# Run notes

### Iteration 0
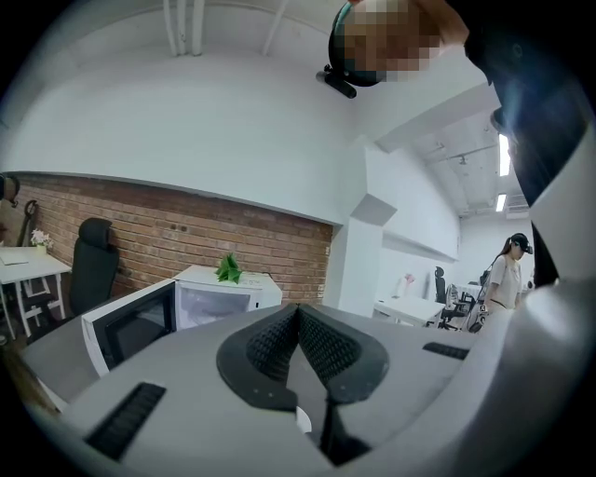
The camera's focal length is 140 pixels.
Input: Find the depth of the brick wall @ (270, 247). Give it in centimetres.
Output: 94.7 centimeters
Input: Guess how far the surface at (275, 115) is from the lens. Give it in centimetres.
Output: 84.2 centimeters
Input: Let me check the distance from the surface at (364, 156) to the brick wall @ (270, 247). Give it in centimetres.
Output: 94.6 centimeters

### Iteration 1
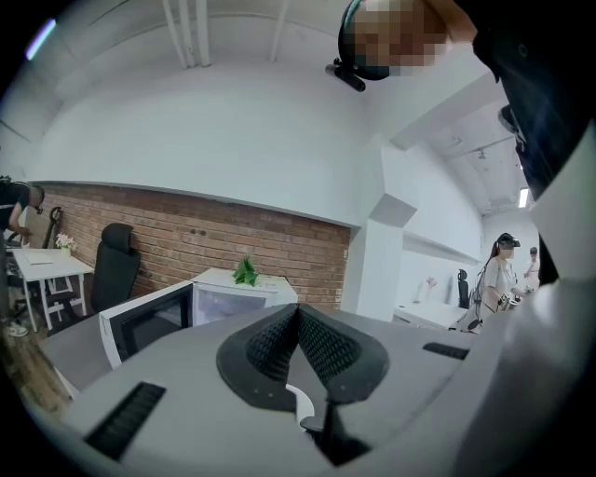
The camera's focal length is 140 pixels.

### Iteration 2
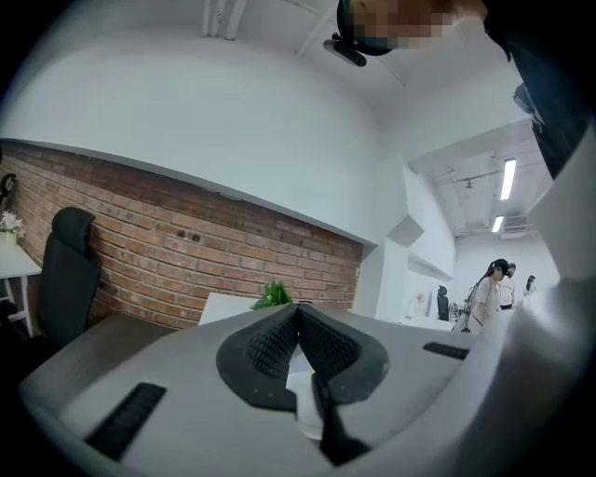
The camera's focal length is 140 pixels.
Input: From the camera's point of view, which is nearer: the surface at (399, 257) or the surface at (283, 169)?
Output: The surface at (283, 169)
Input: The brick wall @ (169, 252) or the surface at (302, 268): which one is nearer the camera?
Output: The brick wall @ (169, 252)
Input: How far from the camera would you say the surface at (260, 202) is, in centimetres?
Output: 61.7 centimeters
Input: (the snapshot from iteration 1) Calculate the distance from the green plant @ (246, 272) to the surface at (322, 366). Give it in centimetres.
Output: 56.2 centimeters
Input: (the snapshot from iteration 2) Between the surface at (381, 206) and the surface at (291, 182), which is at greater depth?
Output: The surface at (381, 206)
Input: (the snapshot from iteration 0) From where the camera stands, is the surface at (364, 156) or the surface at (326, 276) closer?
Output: The surface at (364, 156)
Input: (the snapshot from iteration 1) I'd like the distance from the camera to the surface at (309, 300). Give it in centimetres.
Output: 97.5 centimeters
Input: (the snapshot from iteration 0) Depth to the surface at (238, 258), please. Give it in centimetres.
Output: 86.1 centimeters
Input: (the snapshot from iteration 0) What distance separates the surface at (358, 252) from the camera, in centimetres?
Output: 99.8 centimeters
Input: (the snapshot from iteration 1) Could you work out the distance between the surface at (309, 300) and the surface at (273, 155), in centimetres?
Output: 104.0 centimeters
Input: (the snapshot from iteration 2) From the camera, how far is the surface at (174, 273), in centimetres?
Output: 49.3 centimeters
